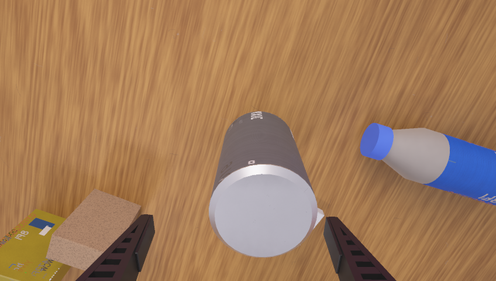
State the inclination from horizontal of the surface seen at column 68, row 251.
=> 0 deg
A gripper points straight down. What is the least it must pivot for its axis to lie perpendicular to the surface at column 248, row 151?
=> 90 deg
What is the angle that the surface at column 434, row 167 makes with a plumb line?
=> 89 deg
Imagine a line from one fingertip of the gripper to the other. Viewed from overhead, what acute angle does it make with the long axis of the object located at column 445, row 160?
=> 16 deg
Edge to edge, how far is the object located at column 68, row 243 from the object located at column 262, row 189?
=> 10.5 centimeters
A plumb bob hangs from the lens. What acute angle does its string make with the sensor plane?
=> 69 deg
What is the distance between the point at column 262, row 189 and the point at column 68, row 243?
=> 17.6 centimeters
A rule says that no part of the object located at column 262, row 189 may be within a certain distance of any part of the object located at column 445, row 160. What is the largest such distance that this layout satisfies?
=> 5.8 centimeters
